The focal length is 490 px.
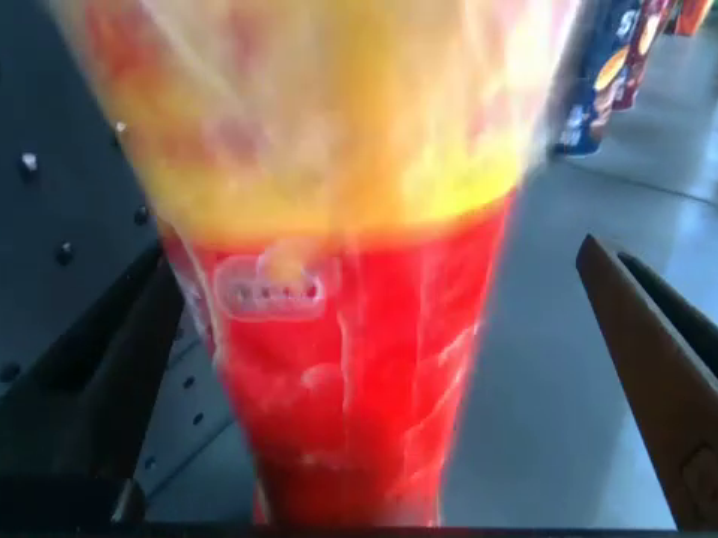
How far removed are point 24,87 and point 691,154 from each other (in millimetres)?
495

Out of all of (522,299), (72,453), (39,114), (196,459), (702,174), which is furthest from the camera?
(702,174)

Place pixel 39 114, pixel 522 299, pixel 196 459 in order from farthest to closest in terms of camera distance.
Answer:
pixel 522 299 → pixel 196 459 → pixel 39 114

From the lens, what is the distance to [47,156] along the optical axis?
0.12 metres

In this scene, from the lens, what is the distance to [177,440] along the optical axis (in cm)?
20.4

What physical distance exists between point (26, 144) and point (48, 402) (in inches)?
3.01

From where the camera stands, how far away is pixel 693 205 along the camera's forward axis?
0.37 metres

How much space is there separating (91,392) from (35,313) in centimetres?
7.8

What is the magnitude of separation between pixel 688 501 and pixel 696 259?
0.29 metres

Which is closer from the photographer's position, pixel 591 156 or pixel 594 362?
pixel 594 362

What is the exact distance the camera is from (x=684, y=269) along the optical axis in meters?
0.31

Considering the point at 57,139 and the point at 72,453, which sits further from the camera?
the point at 57,139

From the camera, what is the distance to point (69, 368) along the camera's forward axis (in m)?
0.08

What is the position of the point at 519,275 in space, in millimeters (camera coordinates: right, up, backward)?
(98, -4, -300)

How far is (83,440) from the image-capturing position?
0.230 feet

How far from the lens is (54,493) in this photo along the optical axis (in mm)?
61

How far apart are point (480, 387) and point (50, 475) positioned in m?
0.20

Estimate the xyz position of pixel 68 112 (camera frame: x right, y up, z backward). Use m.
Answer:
(-0.074, 0.040, -0.122)

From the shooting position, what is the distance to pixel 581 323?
271 millimetres

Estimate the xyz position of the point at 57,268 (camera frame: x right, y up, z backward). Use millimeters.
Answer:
(-85, 0, -135)

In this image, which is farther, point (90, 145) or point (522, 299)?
point (522, 299)

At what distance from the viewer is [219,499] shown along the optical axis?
0.636ft

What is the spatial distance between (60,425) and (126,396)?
0.61 inches
